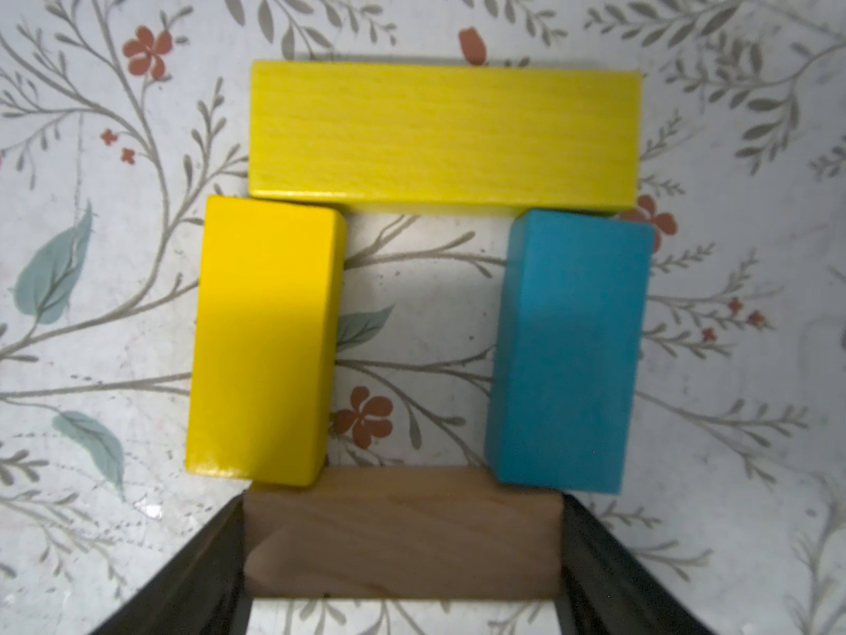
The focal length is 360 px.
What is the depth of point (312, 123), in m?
0.08
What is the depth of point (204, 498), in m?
0.10
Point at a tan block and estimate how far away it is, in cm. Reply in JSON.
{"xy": [402, 535], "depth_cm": 8.2}
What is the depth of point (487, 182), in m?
0.08
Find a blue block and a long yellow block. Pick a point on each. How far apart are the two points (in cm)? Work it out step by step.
Blue block: pixel (569, 353), depth ≈ 8.3 cm
Long yellow block: pixel (442, 130), depth ≈ 8.1 cm
Difference in the image plane ≈ 5.6 cm
Depth difference = 8.3 - 8.1 = 0.2 cm
Straight-line distance = sqrt(difference in the image plane^2 + depth difference^2) = sqrt(5.6^2 + 0.2^2) = 5.6 cm
